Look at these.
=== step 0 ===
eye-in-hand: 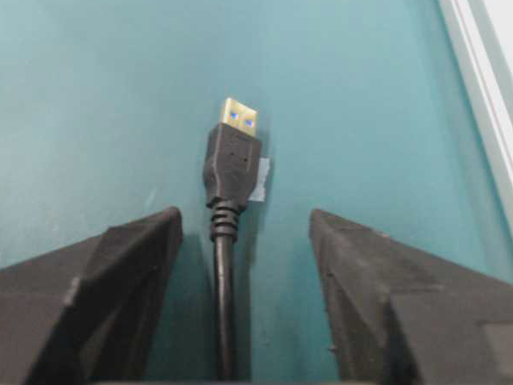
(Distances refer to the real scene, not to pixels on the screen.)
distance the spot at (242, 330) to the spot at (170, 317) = 2 cm
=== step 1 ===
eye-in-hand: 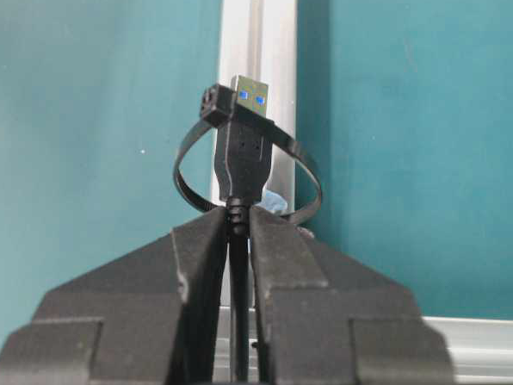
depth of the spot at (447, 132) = 25 cm
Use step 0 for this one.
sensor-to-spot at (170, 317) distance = 14 cm
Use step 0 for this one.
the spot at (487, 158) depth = 16 cm
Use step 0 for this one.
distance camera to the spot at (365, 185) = 16 cm
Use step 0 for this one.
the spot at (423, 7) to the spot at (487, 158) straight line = 7 cm
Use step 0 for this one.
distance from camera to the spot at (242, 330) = 13 cm
